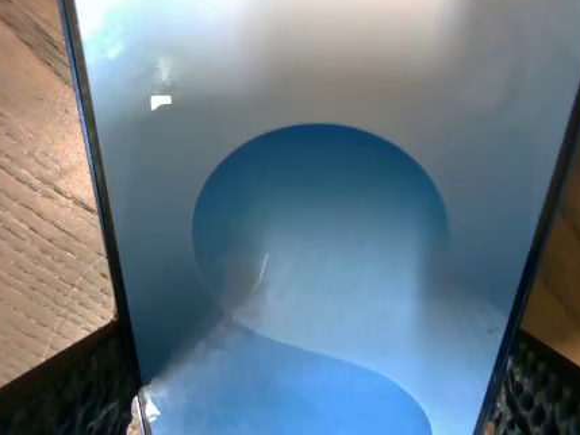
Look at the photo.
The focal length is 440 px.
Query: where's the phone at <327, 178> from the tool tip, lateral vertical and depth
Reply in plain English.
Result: 0.3 centimeters to the right, 4.2 centimeters up and 0.4 centimeters back from the fingertips.
